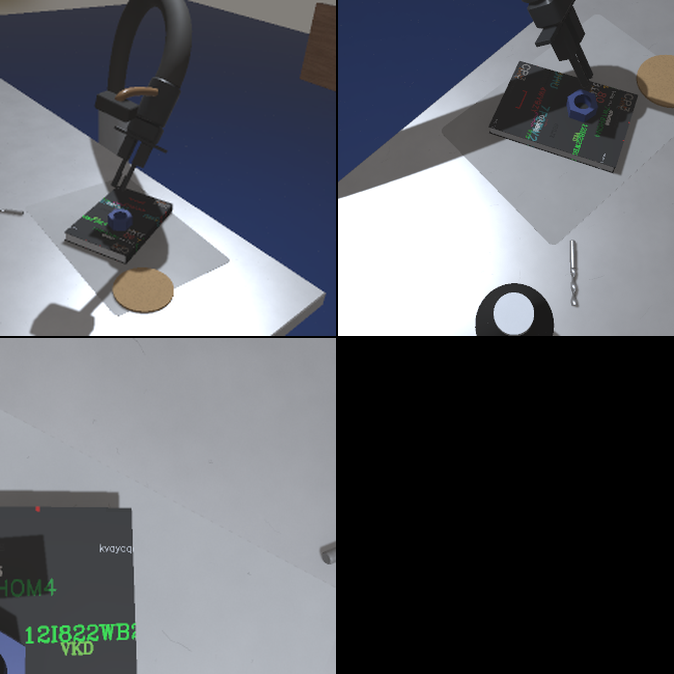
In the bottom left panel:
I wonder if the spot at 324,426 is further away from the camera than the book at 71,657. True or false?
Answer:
true
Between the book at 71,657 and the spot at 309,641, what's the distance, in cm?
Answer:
~13.4 cm
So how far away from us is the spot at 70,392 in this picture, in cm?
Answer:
Approximately 26.3 cm.
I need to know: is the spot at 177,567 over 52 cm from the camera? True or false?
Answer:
false
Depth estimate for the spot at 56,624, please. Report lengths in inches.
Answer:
Maybe 8.8 in.
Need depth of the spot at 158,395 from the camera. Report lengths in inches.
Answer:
11.1 in, roughly.
